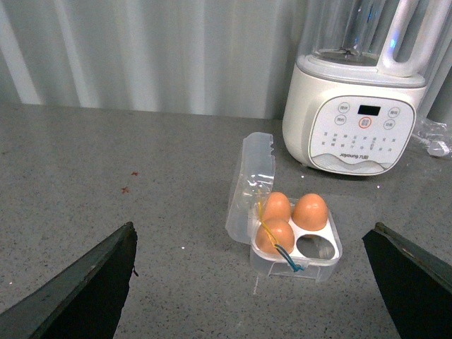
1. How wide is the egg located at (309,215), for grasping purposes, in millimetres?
38
